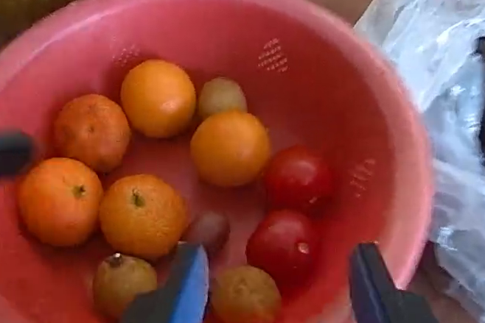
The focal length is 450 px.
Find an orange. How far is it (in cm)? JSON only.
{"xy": [231, 143], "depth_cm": 19.2}
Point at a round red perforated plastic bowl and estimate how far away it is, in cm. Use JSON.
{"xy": [313, 80], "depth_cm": 21.1}
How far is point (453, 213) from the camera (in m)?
0.154
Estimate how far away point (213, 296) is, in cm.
15.8
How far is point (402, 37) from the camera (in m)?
0.198
